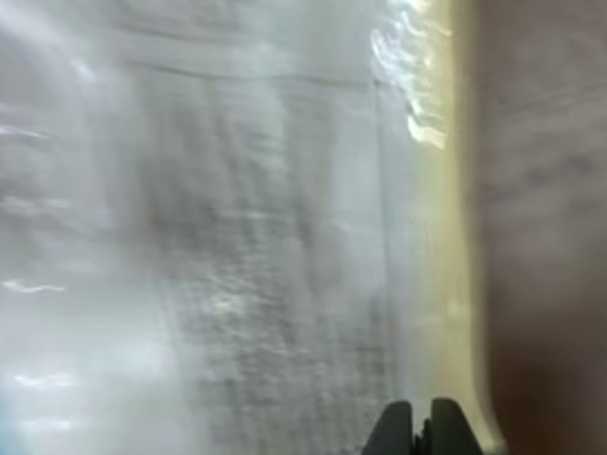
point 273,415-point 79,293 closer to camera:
Point 79,293
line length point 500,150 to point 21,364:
10.5 centimeters
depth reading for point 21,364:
15.3 centimeters
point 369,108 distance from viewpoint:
13.9 centimeters
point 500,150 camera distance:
15.2 centimeters
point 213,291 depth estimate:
15.3 centimeters
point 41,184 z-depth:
13.6 centimeters
